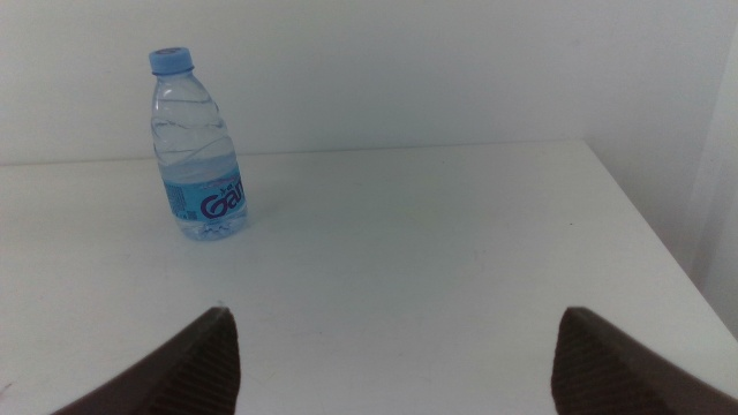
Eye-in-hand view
### How far away is the bottle from the hand's fingertips? A rough figure will do.
Roughly 0.37 metres

